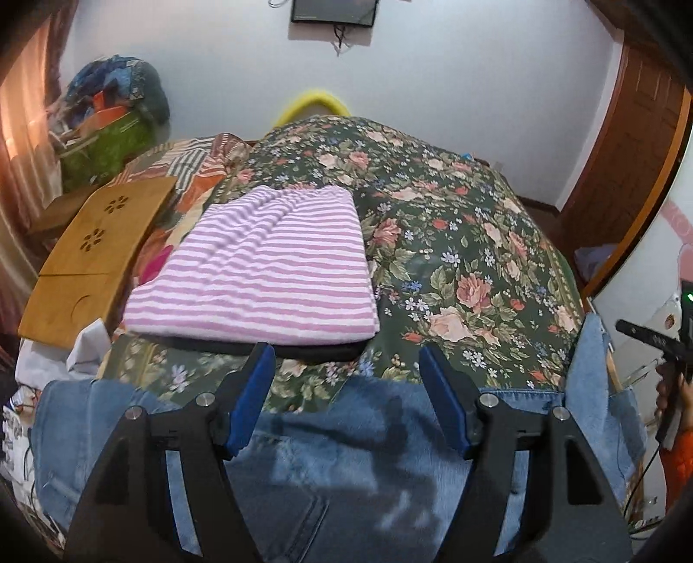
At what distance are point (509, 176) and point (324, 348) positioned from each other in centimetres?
200.2

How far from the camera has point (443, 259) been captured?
34.2 centimetres

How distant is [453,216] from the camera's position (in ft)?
1.262

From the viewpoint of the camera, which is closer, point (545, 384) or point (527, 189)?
point (545, 384)

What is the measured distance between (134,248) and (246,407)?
51.3cm

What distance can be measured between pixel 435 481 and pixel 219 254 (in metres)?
0.309

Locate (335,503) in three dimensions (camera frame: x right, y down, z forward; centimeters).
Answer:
(-0.8, 14.5, 12.8)

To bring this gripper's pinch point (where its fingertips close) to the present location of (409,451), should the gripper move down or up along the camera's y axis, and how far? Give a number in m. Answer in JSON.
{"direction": "down", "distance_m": 0.085}

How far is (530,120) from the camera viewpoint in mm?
1229

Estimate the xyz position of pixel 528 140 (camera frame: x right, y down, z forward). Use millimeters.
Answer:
(1262, -977, 1349)

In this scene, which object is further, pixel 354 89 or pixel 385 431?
pixel 354 89

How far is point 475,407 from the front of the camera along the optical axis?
70 millimetres

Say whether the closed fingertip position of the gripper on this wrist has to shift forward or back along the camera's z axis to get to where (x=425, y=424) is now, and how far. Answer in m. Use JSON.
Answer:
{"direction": "forward", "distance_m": 0.032}

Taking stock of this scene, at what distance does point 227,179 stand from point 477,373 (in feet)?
1.983

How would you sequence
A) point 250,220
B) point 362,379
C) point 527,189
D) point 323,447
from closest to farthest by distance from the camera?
1. point 323,447
2. point 362,379
3. point 250,220
4. point 527,189

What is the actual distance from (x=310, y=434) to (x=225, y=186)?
1.739 feet

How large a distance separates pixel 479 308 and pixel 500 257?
0.108 metres

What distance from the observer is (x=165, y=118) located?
39.79 inches

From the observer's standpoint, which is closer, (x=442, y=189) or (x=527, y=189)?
(x=442, y=189)

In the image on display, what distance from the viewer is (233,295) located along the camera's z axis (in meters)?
0.254

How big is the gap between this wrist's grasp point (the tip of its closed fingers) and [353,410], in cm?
6.9

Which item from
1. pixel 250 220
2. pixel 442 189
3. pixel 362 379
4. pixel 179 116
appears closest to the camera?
pixel 362 379

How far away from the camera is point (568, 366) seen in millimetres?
274

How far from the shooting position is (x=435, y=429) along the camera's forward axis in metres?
0.159

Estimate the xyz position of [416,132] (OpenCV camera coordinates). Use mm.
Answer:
(402, -866, 1355)

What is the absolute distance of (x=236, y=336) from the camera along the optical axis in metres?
0.231

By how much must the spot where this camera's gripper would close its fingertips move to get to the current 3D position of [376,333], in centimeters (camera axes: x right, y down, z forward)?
(2.8, 1.7, 12.1)
